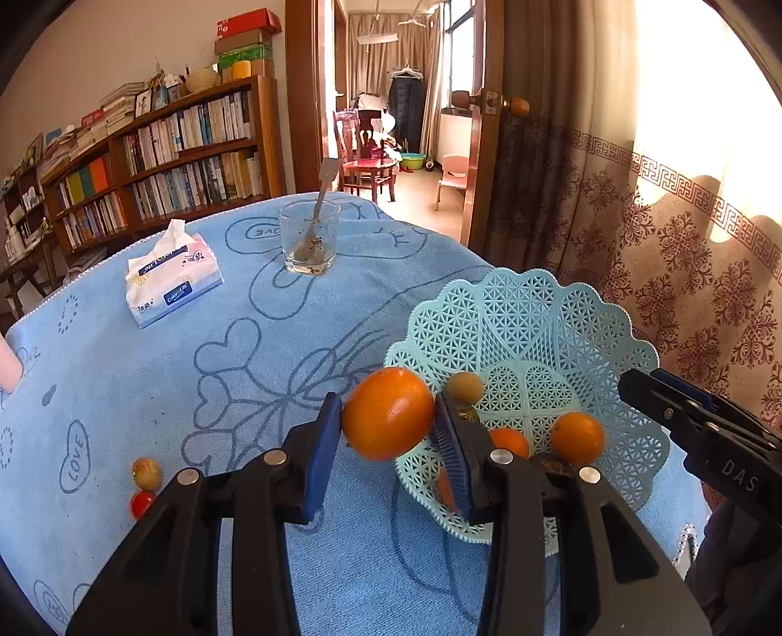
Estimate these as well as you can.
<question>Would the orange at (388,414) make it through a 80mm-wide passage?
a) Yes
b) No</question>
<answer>a)</answer>
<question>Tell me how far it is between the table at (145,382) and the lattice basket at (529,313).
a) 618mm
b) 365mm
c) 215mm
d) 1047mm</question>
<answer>b)</answer>
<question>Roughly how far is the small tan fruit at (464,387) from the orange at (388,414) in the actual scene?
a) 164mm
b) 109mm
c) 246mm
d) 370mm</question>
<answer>b)</answer>
